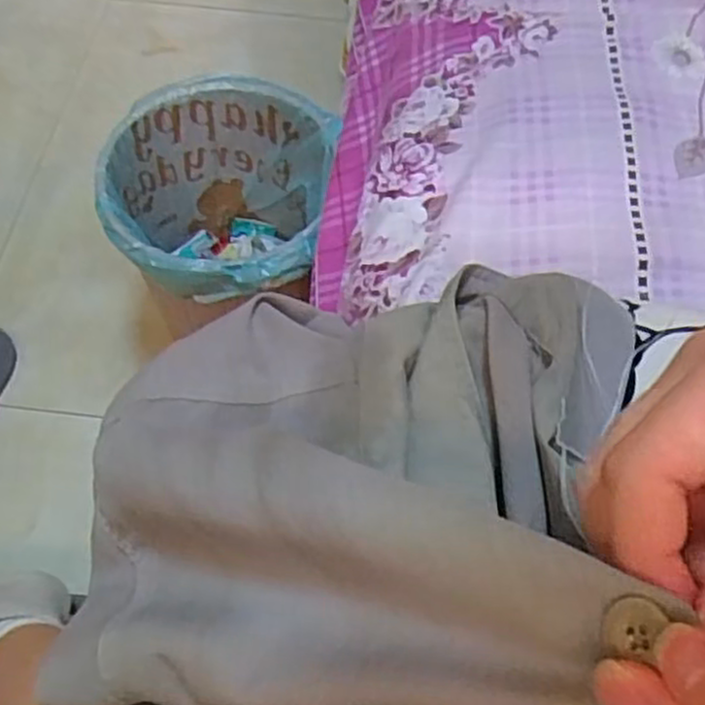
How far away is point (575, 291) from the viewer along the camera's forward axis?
0.347m

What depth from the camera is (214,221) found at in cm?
97.6

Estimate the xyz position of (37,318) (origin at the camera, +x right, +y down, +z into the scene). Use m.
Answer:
(-0.398, -0.042, 0.948)

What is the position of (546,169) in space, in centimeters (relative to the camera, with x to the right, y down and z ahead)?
(14.0, -13.2, 54.1)

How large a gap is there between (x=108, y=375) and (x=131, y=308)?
0.093 metres

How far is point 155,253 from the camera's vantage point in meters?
0.701

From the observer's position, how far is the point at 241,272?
27.81 inches

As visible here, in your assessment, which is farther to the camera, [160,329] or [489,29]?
[160,329]

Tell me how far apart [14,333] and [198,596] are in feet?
2.461

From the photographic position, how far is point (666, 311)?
0.380m

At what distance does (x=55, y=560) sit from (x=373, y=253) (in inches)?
21.85

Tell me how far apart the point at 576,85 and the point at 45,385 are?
27.45 inches

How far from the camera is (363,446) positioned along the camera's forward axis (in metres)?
0.298

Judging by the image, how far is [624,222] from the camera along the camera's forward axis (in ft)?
1.696

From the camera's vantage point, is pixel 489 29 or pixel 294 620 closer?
pixel 294 620

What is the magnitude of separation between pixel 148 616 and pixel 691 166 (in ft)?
1.568

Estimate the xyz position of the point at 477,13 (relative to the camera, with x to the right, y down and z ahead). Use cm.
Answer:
(10.5, -28.6, 63.4)

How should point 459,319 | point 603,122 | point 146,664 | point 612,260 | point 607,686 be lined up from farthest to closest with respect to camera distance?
point 603,122 > point 612,260 > point 459,319 > point 146,664 > point 607,686

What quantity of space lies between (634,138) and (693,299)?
5.55 inches

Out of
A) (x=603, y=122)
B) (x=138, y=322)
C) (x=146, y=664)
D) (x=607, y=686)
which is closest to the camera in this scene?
(x=607, y=686)

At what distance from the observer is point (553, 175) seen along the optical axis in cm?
54.0

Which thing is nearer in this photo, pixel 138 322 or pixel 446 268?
pixel 446 268

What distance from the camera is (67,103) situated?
116.0cm
